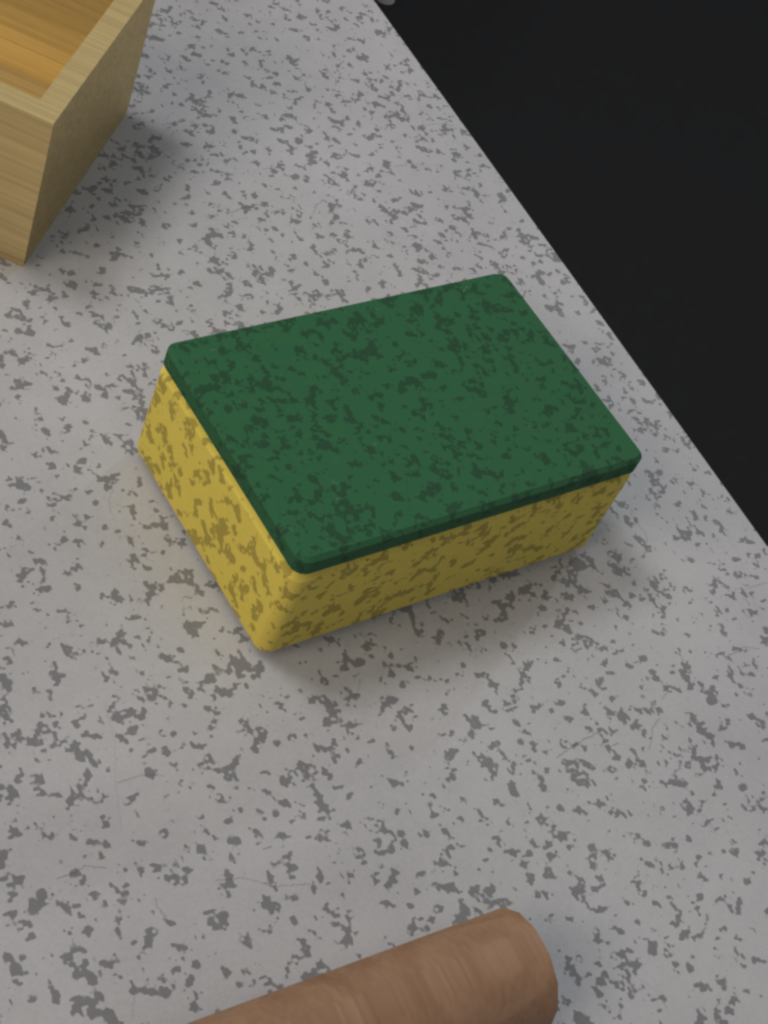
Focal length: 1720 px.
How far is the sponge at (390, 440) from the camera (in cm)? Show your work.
Actual size ≈ 10.5 cm
Edge pixels: (176, 513), (582, 375)
Apparent size = √((582 − 176)² + (513 − 375)²) = 429 px
Distance from the camera = focal length × actual size / apparent size = 1720 × 10.5 / 429 = 42.1 cm
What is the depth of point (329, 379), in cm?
39.6
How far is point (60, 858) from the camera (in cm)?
34.2
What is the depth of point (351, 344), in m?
0.405
